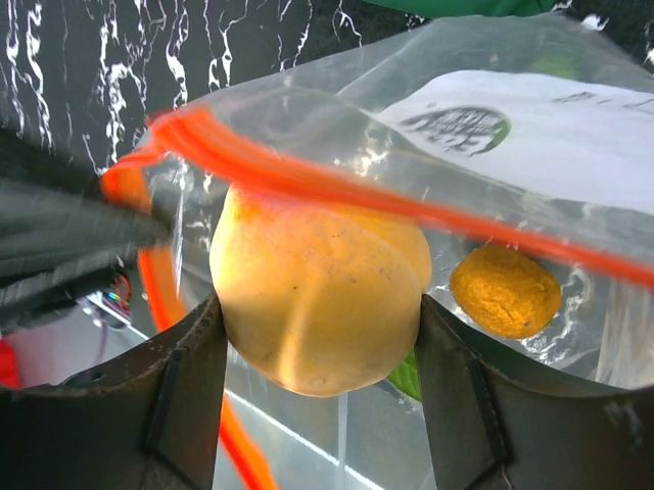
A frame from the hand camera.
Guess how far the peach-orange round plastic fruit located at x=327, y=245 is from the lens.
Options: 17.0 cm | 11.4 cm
11.4 cm

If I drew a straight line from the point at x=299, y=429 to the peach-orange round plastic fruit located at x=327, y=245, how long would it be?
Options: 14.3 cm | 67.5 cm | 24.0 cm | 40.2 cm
40.2 cm

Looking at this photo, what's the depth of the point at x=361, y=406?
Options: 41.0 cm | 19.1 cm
41.0 cm

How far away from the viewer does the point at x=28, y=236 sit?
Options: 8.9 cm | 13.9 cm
13.9 cm

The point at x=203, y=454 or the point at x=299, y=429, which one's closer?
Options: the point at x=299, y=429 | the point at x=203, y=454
the point at x=203, y=454

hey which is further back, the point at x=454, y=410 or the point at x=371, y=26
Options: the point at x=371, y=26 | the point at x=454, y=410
the point at x=371, y=26

